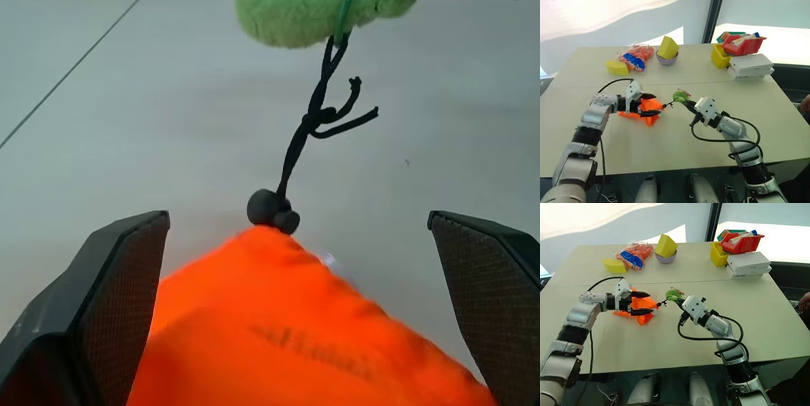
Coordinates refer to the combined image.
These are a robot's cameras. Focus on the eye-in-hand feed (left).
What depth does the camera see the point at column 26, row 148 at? 20.8 cm
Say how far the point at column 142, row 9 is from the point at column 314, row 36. 21.1 cm
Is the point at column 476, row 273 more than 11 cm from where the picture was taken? no
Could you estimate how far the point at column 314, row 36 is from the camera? 13.9 cm
